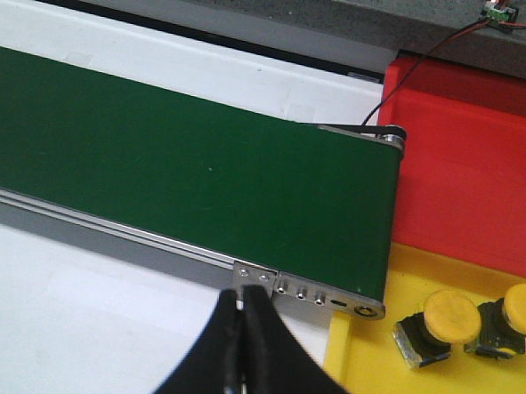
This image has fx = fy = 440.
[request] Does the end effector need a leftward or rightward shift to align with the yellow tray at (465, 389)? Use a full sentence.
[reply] With the gripper as reference, the yellow tray at (465, 389) sits to the right.
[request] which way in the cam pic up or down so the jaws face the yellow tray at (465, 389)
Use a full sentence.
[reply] As shown by the wrist cam, the gripper reaches the yellow tray at (465, 389) in aim by moving down.
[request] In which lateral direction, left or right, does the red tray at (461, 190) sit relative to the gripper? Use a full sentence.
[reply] The lateral correction needed for the red tray at (461, 190) is to the right.
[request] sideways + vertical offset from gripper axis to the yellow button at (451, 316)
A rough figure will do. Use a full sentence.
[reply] The in-plane displacement from the gripper axis to the yellow button at (451, 316) amounts to 14 cm to the right and 11 cm down.
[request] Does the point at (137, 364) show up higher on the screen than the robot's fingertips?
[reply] No.
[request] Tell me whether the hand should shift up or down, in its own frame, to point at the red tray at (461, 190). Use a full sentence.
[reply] To aim directly at the red tray at (461, 190), the end effector must shift, in its own frame, down.
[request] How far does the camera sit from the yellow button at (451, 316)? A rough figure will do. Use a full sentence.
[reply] In this image, the depth of the yellow button at (451, 316) is roughly 30 cm.
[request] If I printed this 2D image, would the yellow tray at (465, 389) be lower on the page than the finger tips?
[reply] Yes.
